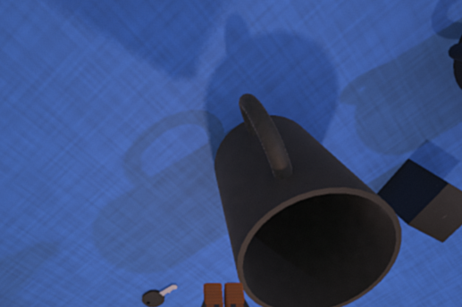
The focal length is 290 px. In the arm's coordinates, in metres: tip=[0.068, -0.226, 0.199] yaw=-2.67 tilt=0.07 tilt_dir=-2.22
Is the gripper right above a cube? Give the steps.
Cube: at (427, 201)
Spot straight below the gripper: (201, 154)
Error right in the picture ≈ 0.177 m
Error up in the picture ≈ -0.029 m
Picture right, in the arm's axes = (cos(yaw), sin(yaw)) = (cos(-2.67), sin(-2.67)) = (-0.891, -0.454)
Picture up, in the arm's axes = (-sin(yaw), cos(yaw)) = (0.454, -0.891)
Move = error right * picture right + error up * picture up = 0.177 * (-0.891, -0.454) + (-0.029) * (0.454, -0.891) = (-0.171, -0.055) m
Target = tip + move = (0.068, -0.226) + (-0.171, -0.055) = (-0.103, -0.281) m
Distance to move = sqrt((-0.171)^2 + (-0.055)^2) = 0.180 m
Lined up (within 0.02 m)? 0.180 >= 0.02, so no
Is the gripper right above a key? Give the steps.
Key: at (156, 296)
Spot straight below the gripper: (201, 154)
Error right in the picture ≈ -0.049 m
Error up in the picture ≈ -0.162 m
Picture right, in the arm's axes = (cos(yaw), sin(yaw)) = (cos(-2.67), sin(-2.67)) = (-0.891, -0.454)
Picture up, in the arm's axes = (-sin(yaw), cos(yaw)) = (0.454, -0.891)
Move = error right * picture right + error up * picture up = -0.049 * (-0.891, -0.454) + (-0.162) * (0.454, -0.891) = (-0.030, 0.167) m
Target = tip + move = (0.068, -0.226) + (-0.030, 0.167) = (0.038, -0.059) m
Distance to move = sqrt((-0.030)^2 + 0.167^2) = 0.170 m
Lined up (within 0.02 m)? 0.170 >= 0.02, so no
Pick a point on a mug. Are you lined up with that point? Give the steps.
Mug: at (307, 234)
Spot straight below the gripper: (201, 154)
Error right in the picture ≈ 0.077 m
Error up in the picture ≈ -0.045 m
Picture right, in the arm's axes = (cos(yaw), sin(yaw)) = (cos(-2.67), sin(-2.67)) = (-0.891, -0.454)
Picture up, in the arm's axes = (-sin(yaw), cos(yaw)) = (0.454, -0.891)
Move = error right * picture right + error up * picture up = 0.077 * (-0.891, -0.454) + (-0.045) * (0.454, -0.891) = (-0.089, 0.005) m
Target = tip + move = (0.068, -0.226) + (-0.089, 0.005) = (-0.021, -0.221) m
Distance to move = sqrt((-0.089)^2 + 0.005^2) = 0.089 m
Lined up (within 0.02 m)? 0.089 >= 0.02, so no
